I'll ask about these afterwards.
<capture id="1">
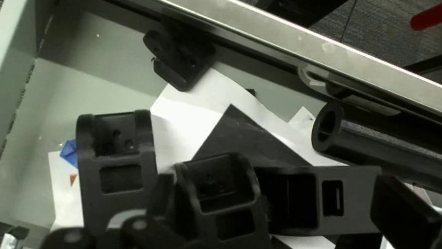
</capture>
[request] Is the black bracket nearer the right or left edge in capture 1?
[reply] left
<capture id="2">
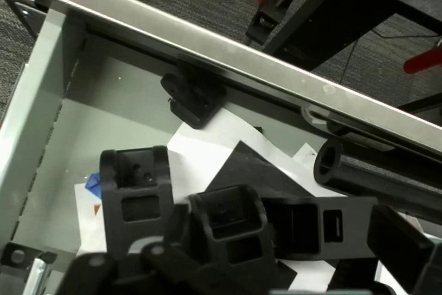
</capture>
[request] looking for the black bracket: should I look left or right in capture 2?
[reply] left
